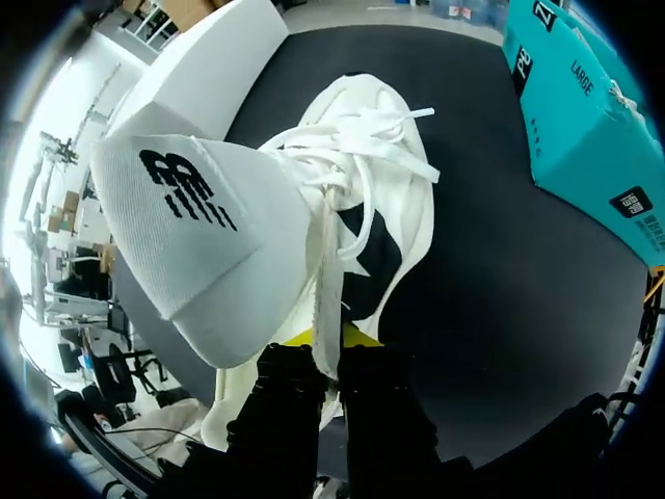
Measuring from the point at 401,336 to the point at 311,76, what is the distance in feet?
1.134

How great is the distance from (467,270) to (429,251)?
0.130ft

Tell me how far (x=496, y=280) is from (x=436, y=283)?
0.195 feet

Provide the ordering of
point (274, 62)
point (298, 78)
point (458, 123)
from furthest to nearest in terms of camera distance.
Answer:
1. point (274, 62)
2. point (298, 78)
3. point (458, 123)

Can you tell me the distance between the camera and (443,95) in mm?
192

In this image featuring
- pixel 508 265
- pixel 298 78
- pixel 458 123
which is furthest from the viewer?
pixel 298 78

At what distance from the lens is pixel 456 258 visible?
17.1cm

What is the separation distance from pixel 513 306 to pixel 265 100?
0.401 m

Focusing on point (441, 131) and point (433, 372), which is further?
point (441, 131)

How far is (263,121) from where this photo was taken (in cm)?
26.0

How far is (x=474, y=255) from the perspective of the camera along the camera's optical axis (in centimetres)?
16.6

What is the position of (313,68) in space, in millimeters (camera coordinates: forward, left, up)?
(253, 30, 267)

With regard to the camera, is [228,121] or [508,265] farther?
[228,121]

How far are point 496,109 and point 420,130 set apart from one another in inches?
4.49

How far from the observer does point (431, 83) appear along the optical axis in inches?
7.79

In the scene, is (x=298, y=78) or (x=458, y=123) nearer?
(x=458, y=123)

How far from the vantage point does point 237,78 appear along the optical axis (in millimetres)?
247

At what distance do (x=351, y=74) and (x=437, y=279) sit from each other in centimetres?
27.4

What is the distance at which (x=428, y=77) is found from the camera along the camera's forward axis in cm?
20.0

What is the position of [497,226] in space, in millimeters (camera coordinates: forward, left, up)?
(162, -152, 17)

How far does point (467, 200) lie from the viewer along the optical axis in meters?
0.174

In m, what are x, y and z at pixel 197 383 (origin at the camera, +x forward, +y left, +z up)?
(0.245, 0.211, -0.217)

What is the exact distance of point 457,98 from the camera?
0.186 m
